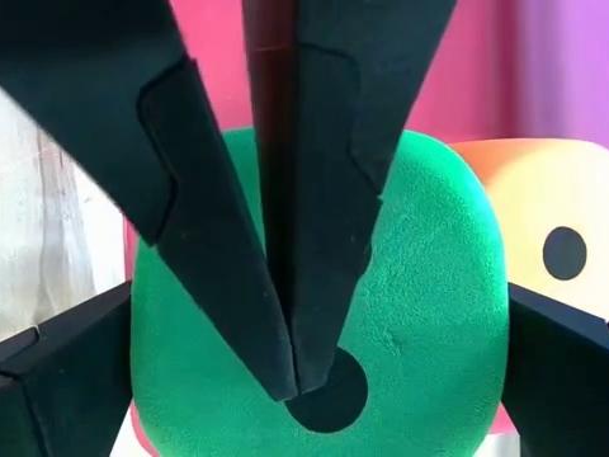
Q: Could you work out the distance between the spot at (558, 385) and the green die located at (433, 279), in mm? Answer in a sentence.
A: The 3D distance between the spot at (558, 385) and the green die located at (433, 279) comes to 30 mm.
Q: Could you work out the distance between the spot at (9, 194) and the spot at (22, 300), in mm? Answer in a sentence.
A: The 3D distance between the spot at (9, 194) and the spot at (22, 300) comes to 51 mm.
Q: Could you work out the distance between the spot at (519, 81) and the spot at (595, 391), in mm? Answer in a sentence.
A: The 3D distance between the spot at (519, 81) and the spot at (595, 391) comes to 203 mm.
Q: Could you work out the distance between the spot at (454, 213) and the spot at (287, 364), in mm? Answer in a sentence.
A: The 3D distance between the spot at (454, 213) and the spot at (287, 364) comes to 41 mm.
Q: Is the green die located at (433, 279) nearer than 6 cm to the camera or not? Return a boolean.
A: false
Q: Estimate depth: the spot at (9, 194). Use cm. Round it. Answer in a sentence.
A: The distance from the camera to the spot at (9, 194) is 19 cm.
